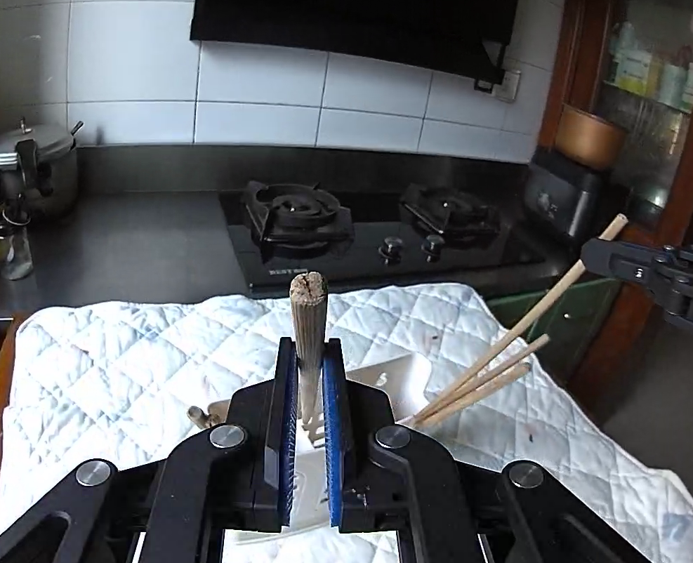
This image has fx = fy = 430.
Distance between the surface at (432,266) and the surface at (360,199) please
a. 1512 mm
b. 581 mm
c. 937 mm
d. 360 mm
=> d
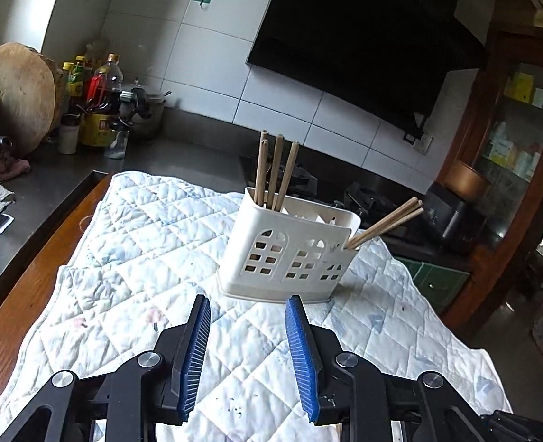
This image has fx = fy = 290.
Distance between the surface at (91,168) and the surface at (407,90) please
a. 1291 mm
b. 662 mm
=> a
